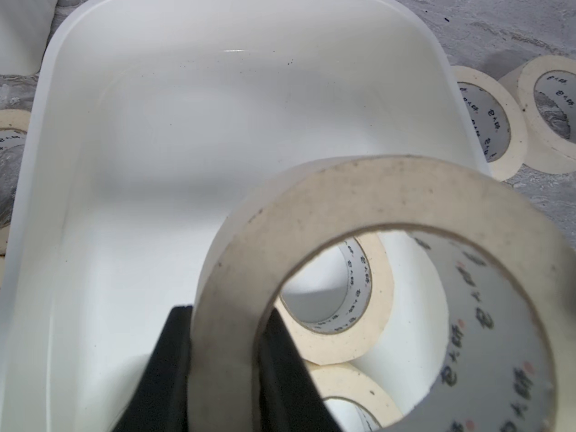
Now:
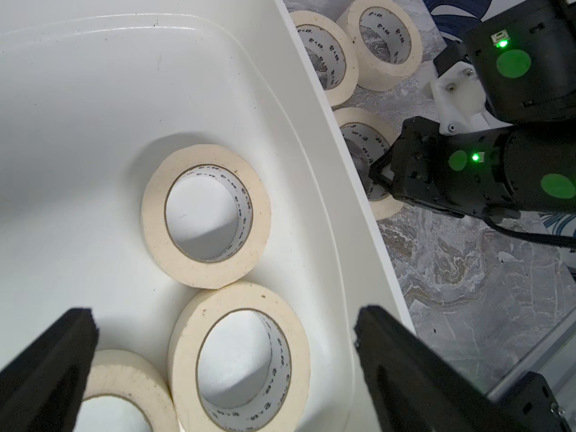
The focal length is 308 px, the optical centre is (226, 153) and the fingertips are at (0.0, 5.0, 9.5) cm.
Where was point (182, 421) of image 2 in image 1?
out of view
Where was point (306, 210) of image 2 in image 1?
[435, 301]
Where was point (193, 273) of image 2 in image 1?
[295, 338]
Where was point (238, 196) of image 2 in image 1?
[354, 262]
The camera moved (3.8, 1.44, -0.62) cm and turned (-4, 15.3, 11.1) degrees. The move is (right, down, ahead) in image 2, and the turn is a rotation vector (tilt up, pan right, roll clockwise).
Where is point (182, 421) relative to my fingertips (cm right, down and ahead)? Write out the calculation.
Match in image 1: out of view, so can't triangulate
Depth by eye ≈ 22.5 cm
Right of the camera ≈ -3.2 cm
Down from the camera ≈ 18.4 cm
From the fingertips = (right, down, depth) − fingertips = (-3.2, 18.4, 22.5) − (0.0, 5.0, 9.5) = (-3.2, 13.4, 13.0) cm
Between the fingers? no
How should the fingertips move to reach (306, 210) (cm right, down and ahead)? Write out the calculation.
Match in image 1: (435, 301)
Lens distortion: small
Corrected for the turn = (435, 301) rotated by (4, -15.3, -11.1) degrees = (346, 229)
Shift in x = 346 − 306 = 40 px
Pixels from centre = 346 − 226 = 120 px
Depth = (focal length × move right − pixels from centre × move ahead) ÷ shift = (308 × 3.8 − 120 × (-0.62)) ÷ 40 = (1170.4 − (-74.4)) ÷ 40 = 1244.8 ÷ 40 = 31.1 cm
Right of the camera ≈ 8.1 cm
Down from the camera ≈ 5.4 cm
From the fingertips = (right, down, depth) − fingertips = (8.1, 5.4, 31.1) − (0.0, 5.0, 9.5) = (8.1, 0.4, 21.6) cm
Between the fingers? no
